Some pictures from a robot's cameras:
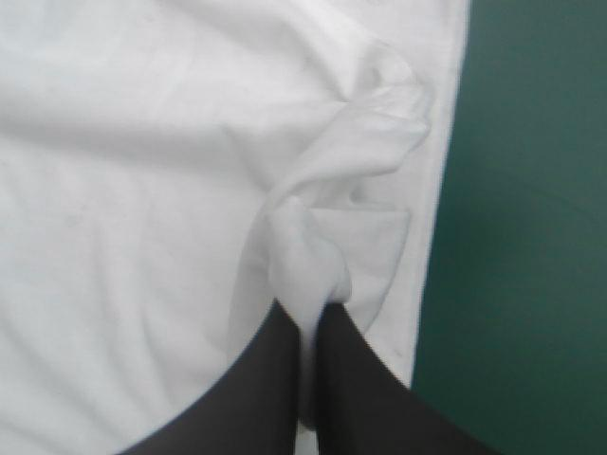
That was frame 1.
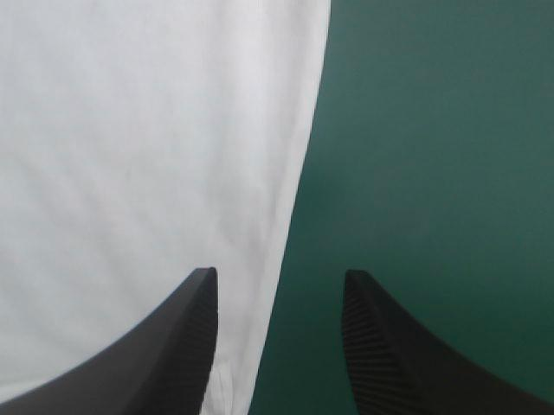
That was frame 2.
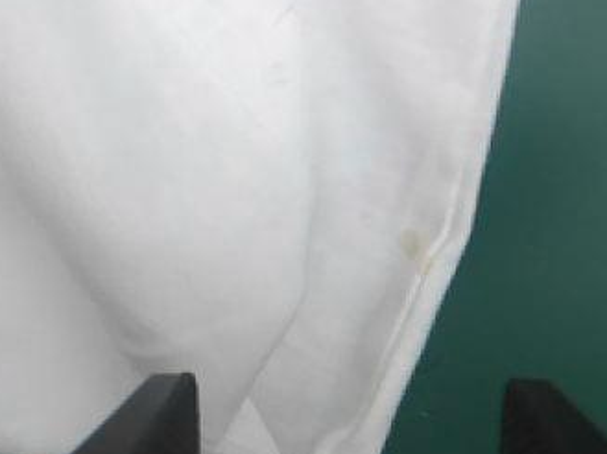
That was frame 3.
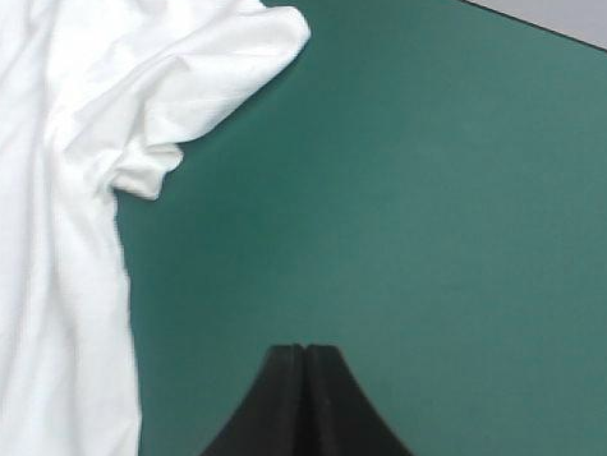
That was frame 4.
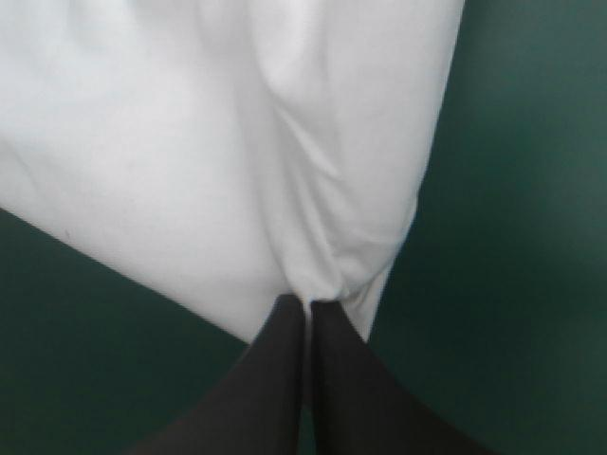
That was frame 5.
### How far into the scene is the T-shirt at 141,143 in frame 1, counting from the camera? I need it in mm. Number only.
212

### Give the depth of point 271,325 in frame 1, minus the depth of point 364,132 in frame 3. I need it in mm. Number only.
-73

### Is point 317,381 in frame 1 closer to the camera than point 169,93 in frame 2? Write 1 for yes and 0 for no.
1

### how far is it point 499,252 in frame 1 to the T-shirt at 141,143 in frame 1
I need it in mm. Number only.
159

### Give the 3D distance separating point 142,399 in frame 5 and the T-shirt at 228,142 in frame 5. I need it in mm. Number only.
117

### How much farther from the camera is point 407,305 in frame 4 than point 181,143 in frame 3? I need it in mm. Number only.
176

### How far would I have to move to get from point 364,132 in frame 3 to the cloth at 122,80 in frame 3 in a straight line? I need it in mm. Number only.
46

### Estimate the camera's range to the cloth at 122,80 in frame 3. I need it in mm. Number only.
162

